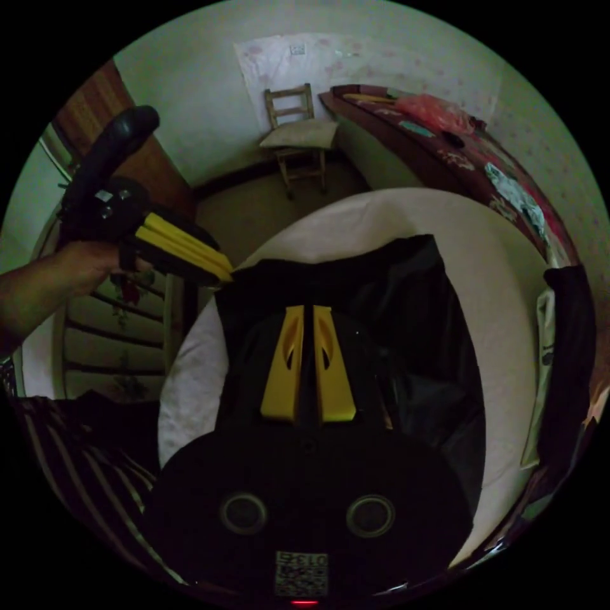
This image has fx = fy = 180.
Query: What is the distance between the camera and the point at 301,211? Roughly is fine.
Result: 1466mm
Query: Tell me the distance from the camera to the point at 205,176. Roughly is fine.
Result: 1503mm
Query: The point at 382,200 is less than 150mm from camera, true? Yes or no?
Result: no
